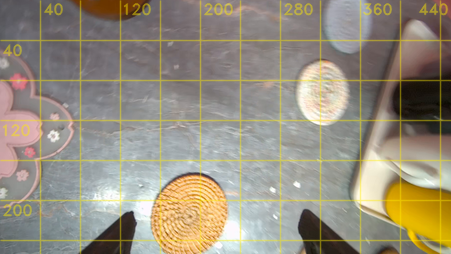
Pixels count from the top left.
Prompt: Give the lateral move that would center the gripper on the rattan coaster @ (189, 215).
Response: Left 3.7cm.

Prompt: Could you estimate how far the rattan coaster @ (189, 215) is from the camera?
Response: 23.5cm.

